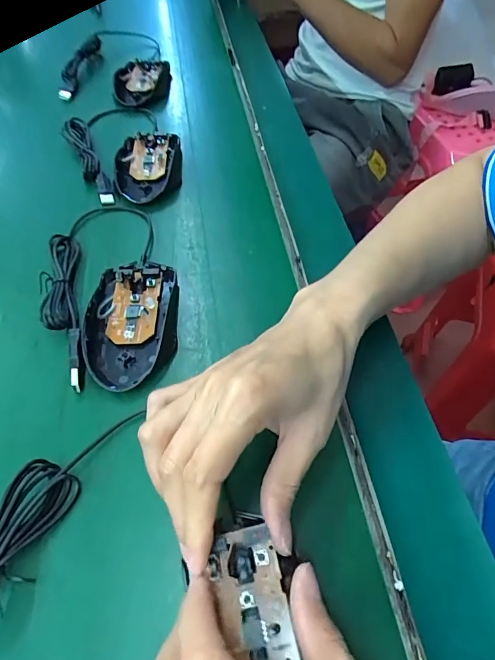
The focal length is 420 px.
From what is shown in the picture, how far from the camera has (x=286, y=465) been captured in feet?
0.694

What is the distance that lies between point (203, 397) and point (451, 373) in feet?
2.216

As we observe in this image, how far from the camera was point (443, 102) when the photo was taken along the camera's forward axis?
98.4 cm

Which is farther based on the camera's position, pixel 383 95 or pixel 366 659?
pixel 383 95

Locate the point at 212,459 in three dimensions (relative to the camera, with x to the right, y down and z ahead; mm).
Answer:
(-15, 57, 186)

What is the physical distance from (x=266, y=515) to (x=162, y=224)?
0.909ft

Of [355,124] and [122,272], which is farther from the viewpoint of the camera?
[355,124]

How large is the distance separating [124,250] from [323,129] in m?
0.619

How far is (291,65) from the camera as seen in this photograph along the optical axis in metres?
0.937

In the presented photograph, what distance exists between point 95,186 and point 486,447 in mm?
472

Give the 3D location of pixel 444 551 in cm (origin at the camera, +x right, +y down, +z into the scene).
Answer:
(10.6, 11.9, 22.6)

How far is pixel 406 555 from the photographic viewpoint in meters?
0.228

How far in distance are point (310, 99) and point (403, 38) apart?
0.184 meters

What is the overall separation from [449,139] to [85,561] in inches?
43.03

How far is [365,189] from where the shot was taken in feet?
2.745

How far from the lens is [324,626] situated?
6.81 inches

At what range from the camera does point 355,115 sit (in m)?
0.805

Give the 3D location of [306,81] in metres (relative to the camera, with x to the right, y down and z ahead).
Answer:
(0.117, -0.496, 0.842)

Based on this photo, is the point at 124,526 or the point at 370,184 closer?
the point at 124,526

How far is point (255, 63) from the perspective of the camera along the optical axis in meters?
0.556

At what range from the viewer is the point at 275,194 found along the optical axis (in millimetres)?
416

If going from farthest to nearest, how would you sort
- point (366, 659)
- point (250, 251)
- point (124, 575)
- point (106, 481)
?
point (250, 251) > point (106, 481) > point (124, 575) > point (366, 659)

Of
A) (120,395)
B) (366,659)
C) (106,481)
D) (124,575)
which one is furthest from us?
(120,395)
